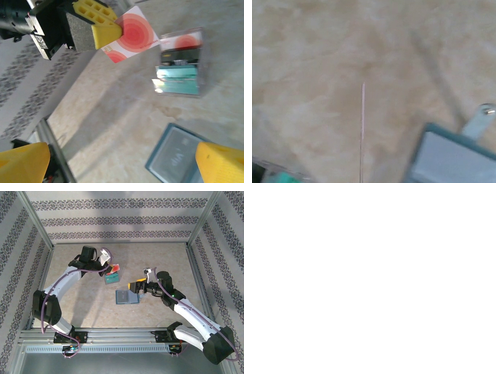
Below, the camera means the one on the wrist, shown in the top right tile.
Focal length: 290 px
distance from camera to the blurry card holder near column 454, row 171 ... 32 cm
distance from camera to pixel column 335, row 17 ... 41 cm
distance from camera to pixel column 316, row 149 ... 31 cm
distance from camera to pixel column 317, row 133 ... 32 cm
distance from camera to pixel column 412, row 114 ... 36 cm
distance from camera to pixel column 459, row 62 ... 41 cm
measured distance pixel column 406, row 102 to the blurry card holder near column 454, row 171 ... 10 cm
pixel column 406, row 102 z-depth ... 36 cm
